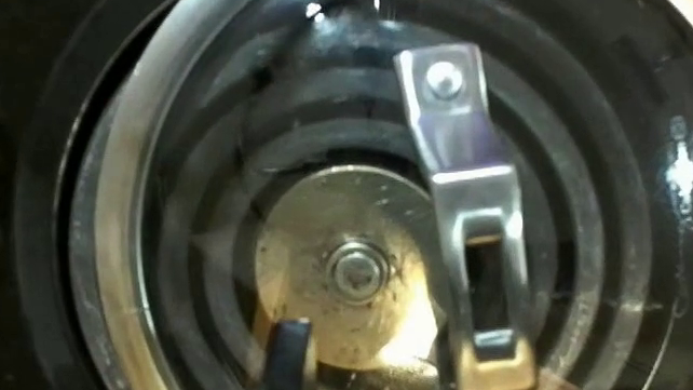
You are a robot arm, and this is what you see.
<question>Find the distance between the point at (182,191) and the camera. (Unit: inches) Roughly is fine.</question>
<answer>8 inches</answer>
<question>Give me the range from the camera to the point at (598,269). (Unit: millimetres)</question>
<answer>196 millimetres</answer>
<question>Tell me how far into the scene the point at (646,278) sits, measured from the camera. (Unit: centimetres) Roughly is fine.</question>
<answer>20 centimetres</answer>
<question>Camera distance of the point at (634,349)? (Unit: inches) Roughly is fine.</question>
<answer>8 inches</answer>
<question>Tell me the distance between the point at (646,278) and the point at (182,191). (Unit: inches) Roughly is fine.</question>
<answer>5 inches</answer>
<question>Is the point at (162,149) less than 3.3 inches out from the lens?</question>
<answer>nope</answer>
